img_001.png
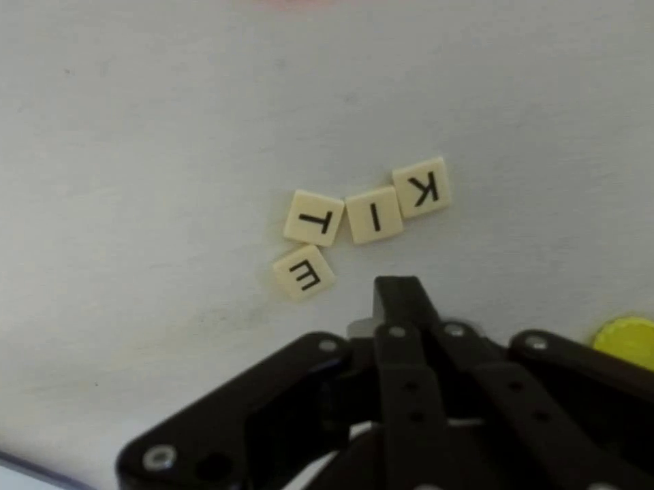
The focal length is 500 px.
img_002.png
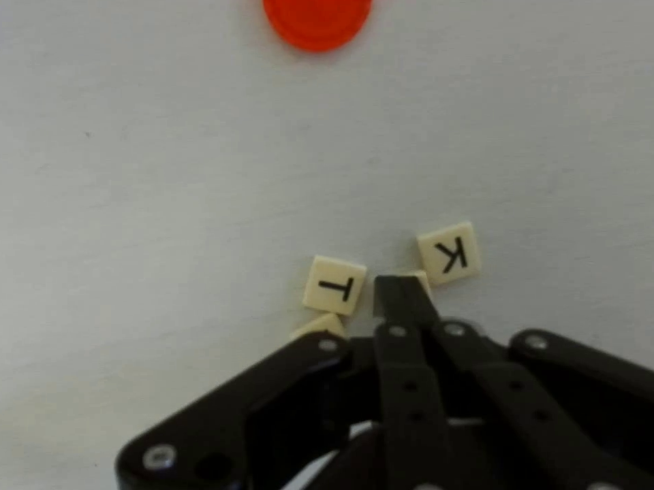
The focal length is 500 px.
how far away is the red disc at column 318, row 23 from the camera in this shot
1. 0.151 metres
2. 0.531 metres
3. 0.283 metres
1
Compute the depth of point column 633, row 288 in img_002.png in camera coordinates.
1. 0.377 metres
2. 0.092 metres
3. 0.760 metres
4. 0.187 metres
4
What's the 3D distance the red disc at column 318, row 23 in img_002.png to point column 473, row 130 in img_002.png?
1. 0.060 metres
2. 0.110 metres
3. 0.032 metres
1
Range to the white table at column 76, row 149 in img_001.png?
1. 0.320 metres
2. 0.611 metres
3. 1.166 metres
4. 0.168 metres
4
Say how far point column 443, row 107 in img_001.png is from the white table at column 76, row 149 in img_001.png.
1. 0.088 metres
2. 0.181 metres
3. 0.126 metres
3
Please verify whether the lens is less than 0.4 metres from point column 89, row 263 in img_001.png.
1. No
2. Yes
2
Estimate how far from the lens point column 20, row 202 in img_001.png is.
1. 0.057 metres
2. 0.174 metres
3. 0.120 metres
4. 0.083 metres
2
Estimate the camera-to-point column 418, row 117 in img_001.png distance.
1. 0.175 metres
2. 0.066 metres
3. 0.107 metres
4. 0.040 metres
1
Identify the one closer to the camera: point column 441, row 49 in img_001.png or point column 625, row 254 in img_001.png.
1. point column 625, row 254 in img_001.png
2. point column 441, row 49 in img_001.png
2
